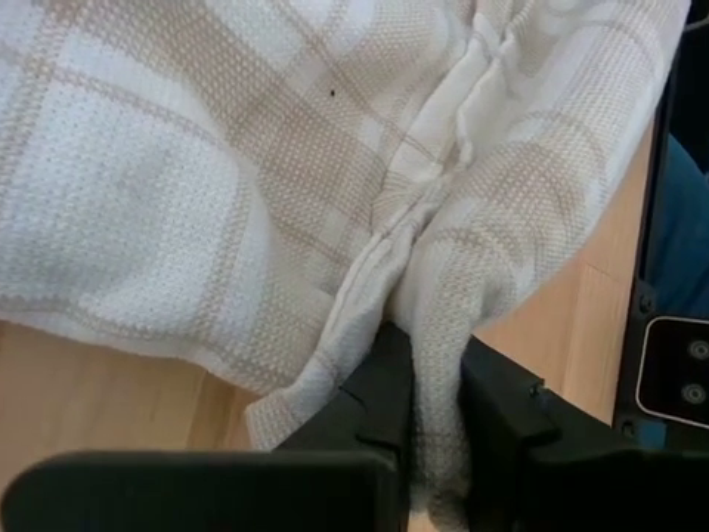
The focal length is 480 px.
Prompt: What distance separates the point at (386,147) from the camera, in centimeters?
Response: ~12.2cm

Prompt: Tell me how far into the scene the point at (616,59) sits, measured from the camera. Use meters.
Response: ~0.118m

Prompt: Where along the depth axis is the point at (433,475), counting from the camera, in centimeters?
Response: ~8.0cm

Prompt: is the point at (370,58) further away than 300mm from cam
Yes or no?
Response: No

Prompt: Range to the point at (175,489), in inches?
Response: ~1.4in

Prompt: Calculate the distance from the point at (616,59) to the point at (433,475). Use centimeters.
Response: ~10.9cm

